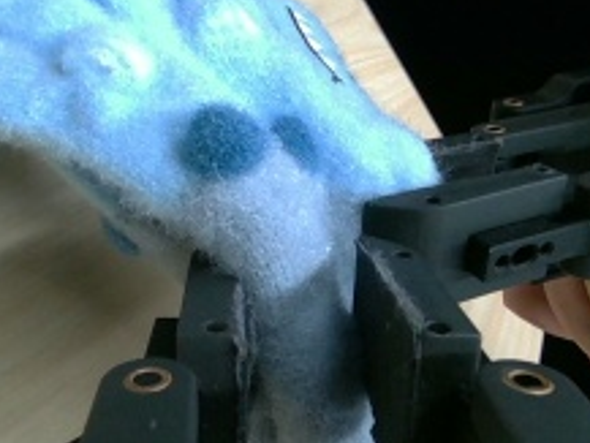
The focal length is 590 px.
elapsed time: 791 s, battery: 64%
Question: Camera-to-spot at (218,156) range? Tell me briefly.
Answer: It's roughly 4 inches from the lens.

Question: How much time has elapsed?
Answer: 791 s

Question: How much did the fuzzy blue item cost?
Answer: I can't tell its price from the photo.

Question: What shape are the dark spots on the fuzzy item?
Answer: Roundish ovals.

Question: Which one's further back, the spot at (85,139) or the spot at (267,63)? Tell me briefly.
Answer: The spot at (267,63) is further away.

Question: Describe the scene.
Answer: A fuzzy light blue item with darker blue spots and a pale grey underside is held between black gripper jaws. Another black gripper-like part reaches in from the right, with part of a person's hand below it. Behind them is a light wood-grain surface and a dark area.

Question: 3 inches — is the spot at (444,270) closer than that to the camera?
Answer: no

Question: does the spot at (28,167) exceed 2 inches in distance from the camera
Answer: yes

